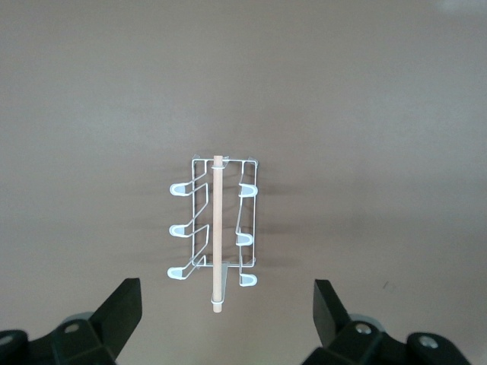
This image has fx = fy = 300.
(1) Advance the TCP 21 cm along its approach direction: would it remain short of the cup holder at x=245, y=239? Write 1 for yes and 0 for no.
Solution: 1
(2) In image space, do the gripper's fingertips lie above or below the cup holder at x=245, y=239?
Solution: below
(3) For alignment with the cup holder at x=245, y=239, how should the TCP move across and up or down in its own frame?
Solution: 0.9 cm to the right, 5.2 cm down
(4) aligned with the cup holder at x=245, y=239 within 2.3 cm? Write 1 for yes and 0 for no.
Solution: 0
